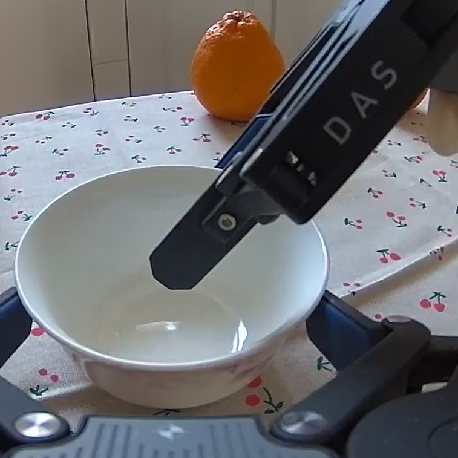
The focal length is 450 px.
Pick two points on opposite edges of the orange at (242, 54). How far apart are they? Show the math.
Actual size ~ 8.6 cm
Edges: (207, 110), (262, 24)
Size in pixels = sqrt((262 - 207)**2 + (110 - 24)**2) = 102 px
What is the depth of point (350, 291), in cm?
20.7
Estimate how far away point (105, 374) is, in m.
0.12
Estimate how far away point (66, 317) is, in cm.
15.7
